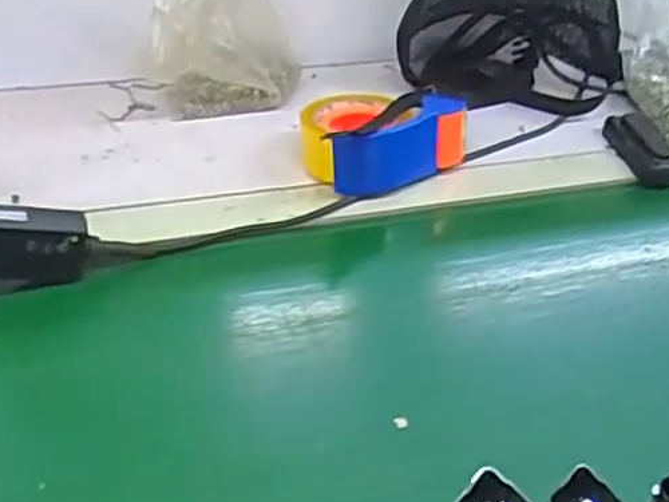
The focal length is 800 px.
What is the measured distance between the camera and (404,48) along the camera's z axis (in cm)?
88.0

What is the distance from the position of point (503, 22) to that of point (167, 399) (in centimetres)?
58.6

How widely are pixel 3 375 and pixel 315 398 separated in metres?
0.250

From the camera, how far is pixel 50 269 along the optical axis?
2.102 ft

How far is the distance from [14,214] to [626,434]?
49.7cm

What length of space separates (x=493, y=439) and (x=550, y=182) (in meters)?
0.299

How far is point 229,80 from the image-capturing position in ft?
2.698

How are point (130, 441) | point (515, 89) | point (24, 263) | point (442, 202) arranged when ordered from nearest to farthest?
1. point (24, 263)
2. point (130, 441)
3. point (442, 202)
4. point (515, 89)

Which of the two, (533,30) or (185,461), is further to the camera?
(533,30)

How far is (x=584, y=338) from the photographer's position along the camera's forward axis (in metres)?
0.658

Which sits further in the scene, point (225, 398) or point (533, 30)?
point (533, 30)

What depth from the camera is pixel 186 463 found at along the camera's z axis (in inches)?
27.42

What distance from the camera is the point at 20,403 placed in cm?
66.6

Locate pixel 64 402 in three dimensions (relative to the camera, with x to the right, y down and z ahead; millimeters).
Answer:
(-219, 123, 679)

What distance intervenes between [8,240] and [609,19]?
2.095 feet

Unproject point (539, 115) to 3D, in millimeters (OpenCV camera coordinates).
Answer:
(228, -150, 875)

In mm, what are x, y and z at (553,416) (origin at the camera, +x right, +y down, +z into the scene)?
(176, 134, 635)

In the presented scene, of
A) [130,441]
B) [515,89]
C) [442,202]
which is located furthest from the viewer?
[515,89]

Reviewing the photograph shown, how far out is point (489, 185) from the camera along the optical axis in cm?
81.2

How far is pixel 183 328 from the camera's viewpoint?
0.708 metres

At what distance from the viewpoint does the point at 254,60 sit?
2.709ft

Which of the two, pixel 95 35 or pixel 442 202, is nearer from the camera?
pixel 442 202

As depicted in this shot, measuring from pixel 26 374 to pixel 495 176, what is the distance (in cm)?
47.3
